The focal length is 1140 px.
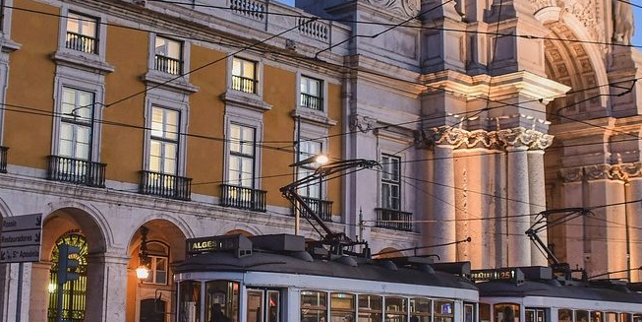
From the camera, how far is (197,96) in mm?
32851

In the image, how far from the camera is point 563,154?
49.9 m

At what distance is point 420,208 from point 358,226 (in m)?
3.41

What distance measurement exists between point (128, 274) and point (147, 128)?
5886 millimetres

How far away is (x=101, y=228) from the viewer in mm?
29937

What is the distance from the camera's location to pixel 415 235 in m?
38.8

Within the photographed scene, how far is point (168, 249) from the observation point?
3568cm

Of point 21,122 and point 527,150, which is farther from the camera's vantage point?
point 527,150

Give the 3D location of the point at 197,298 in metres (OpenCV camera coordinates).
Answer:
(-2.07, 2.30, 18.94)

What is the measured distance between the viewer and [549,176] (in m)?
50.9

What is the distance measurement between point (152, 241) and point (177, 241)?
252 centimetres

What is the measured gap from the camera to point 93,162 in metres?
30.0

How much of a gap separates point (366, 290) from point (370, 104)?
704 inches

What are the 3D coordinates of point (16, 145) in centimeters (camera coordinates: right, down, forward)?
(-778, -40, 2856)

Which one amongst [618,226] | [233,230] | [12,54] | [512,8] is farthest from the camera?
[618,226]

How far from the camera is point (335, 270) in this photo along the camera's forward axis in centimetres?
2022

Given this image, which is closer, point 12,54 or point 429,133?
point 12,54

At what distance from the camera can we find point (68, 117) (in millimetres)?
29703

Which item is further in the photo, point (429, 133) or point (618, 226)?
point (618, 226)

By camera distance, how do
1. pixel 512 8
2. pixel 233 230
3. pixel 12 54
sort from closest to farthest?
pixel 12 54
pixel 233 230
pixel 512 8

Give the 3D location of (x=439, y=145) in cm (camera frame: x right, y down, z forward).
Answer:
(407, -55, 3939)

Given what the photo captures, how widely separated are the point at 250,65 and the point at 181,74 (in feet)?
9.96

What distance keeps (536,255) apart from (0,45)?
2151 centimetres
